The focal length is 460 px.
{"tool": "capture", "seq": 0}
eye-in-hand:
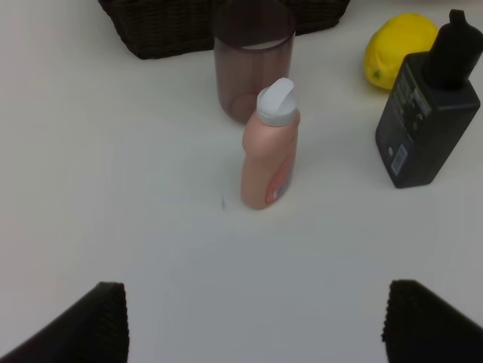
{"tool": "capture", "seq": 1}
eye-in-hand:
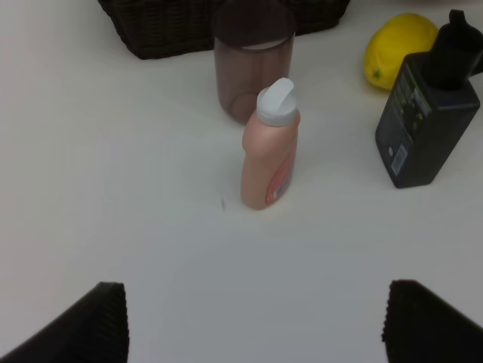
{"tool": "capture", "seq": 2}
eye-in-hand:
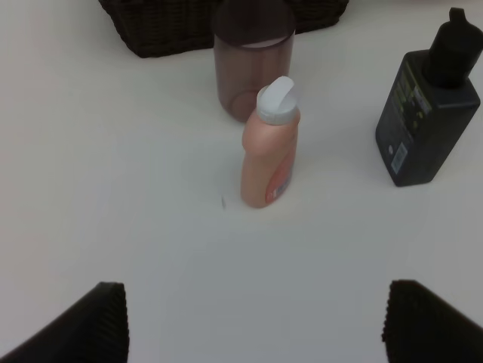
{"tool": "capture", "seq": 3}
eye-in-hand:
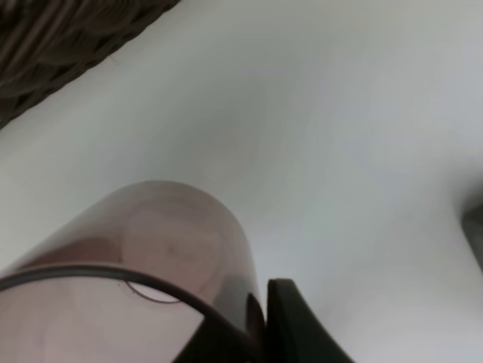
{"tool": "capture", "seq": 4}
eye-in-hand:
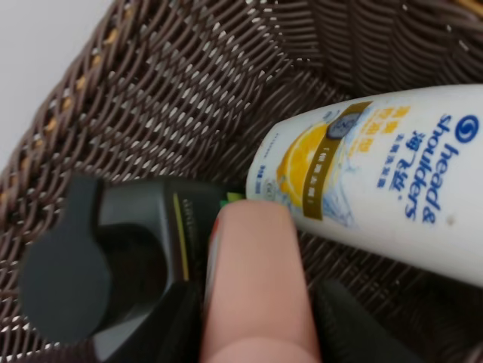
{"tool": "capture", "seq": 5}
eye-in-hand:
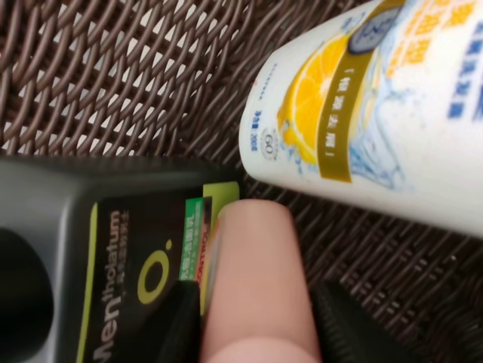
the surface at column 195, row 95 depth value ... 22.4 cm
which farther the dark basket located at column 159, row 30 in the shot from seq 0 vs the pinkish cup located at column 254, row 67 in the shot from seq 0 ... The dark basket
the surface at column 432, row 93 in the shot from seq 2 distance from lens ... 32.5 cm
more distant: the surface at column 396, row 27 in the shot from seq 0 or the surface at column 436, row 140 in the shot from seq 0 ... The surface at column 396, row 27 in the shot from seq 0
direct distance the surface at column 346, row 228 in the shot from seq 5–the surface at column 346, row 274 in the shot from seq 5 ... 2.1 cm
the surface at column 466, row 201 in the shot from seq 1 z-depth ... 36.2 cm
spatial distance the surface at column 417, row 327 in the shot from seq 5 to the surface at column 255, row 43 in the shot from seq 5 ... 14.7 cm
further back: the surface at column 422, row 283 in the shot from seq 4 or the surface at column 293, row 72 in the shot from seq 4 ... The surface at column 293, row 72 in the shot from seq 4
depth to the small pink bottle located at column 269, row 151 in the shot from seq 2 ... 32.5 cm
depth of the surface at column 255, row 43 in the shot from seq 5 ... 21.8 cm
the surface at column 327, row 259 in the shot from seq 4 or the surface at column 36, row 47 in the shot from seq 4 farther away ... The surface at column 36, row 47 in the shot from seq 4
